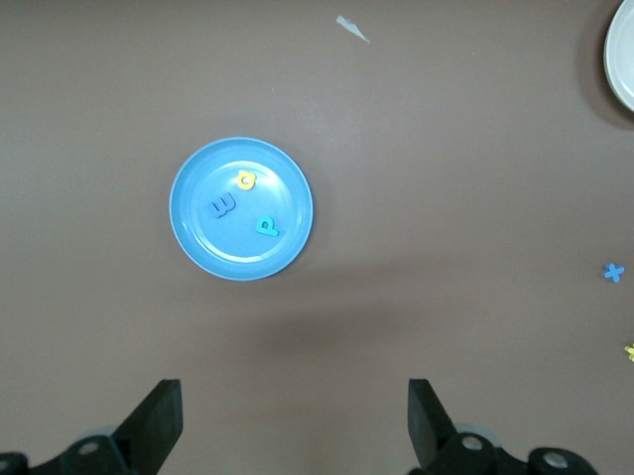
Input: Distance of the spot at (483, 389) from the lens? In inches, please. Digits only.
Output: 23.1
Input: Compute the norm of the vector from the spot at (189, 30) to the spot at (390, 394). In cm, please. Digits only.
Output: 60.3
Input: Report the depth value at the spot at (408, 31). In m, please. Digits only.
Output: 0.528
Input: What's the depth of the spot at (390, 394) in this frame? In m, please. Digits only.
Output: 0.587
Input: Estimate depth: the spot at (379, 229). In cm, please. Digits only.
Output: 55.9
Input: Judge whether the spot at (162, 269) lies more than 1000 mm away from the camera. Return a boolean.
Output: false
